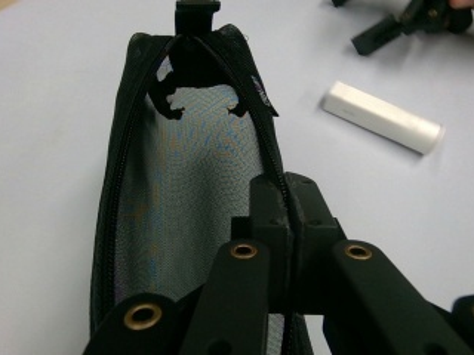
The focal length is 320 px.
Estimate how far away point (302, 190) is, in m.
0.103
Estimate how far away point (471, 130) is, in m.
0.275
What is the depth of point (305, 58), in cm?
30.4
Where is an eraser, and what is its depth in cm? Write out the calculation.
Location: (362, 108)
Edges: (328, 94), (436, 142)
Size in pixels = sqrt((436 - 328)**2 + (142 - 94)**2) = 118 px
Actual size ~ 8.9 cm
Distance from the camera = focal length * actual size / size in pixels = 320 * 8.9 / 118 = 24.1 cm
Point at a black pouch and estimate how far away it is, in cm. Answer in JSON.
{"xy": [193, 144], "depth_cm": 14.5}
